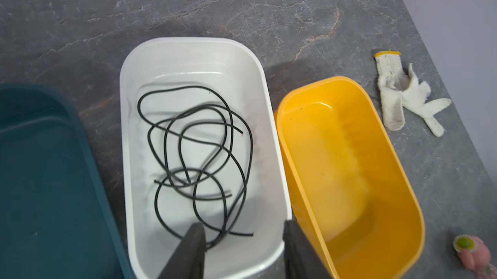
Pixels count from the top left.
Q1. If the robot shifts sideways to the camera's left, does it go toward or away from the yellow bin at (355, 204)?
A1. away from

Q2. Which thirds line would the white glove at (402, 92) have to cross the centre of the frame to reach: left or right?
A2. left

